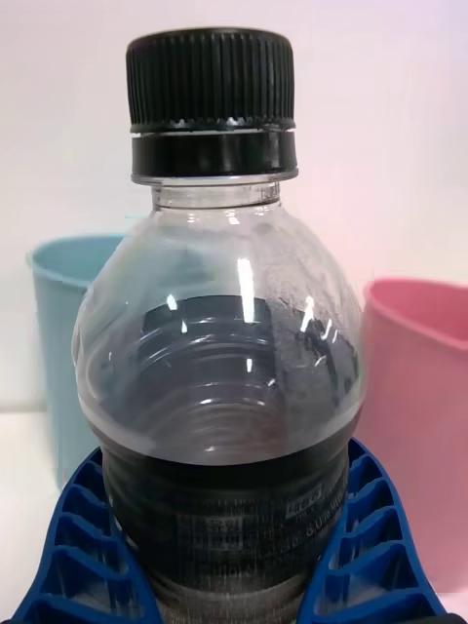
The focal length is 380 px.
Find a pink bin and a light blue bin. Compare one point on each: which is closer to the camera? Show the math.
Pink bin: pixel (414, 410), depth ≈ 25.4 cm
Light blue bin: pixel (65, 414), depth ≈ 30.7 cm
Comparison: 25.4 < 30.7
Closer: pink bin
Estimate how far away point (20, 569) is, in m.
0.30
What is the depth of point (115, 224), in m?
0.40
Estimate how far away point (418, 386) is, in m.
0.25
